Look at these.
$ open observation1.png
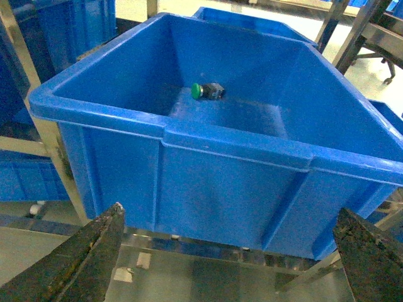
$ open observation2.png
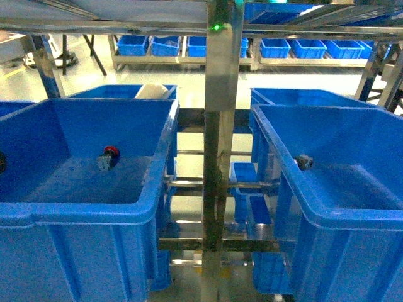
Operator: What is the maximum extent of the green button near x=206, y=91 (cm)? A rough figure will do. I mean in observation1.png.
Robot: 8
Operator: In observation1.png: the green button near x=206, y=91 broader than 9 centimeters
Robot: no
